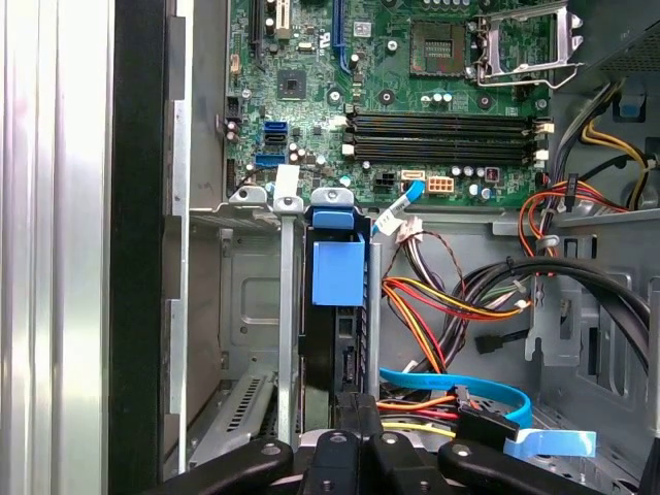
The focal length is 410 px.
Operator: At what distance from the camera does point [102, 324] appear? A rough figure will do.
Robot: approx. 150 mm
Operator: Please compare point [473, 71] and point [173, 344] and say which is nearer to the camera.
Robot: point [173, 344]
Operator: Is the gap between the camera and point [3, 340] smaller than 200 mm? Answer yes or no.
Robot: yes
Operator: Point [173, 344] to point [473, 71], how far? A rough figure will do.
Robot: approx. 286 mm
